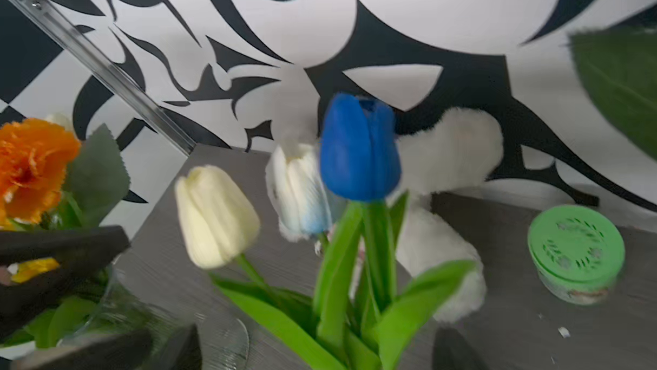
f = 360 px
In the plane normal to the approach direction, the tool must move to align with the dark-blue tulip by 10 millimeters right and 16 millimeters up.
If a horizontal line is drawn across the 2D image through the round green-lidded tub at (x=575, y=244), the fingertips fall below it.
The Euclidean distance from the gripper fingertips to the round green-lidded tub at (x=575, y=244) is 296 millimeters.
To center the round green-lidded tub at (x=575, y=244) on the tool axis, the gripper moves 205 millimeters right and 123 millimeters down.
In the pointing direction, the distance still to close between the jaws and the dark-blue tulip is 63 millimeters.
